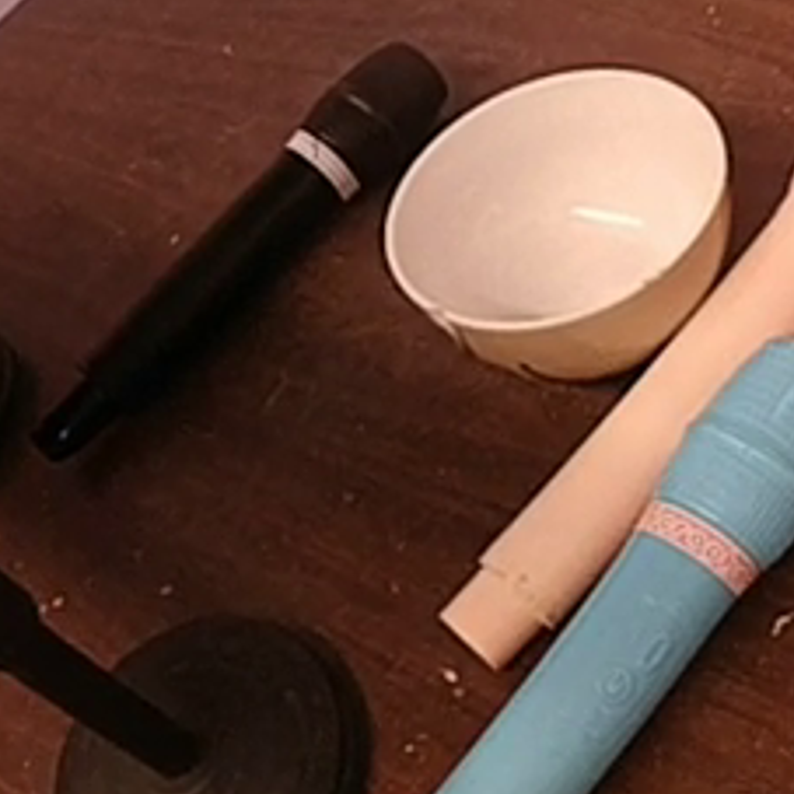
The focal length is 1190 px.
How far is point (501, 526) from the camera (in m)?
0.378
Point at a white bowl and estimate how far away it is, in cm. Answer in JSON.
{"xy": [561, 218], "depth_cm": 43.2}
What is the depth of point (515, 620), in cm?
33.0
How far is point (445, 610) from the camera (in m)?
0.366
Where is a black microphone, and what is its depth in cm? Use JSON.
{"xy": [372, 113], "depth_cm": 50.4}
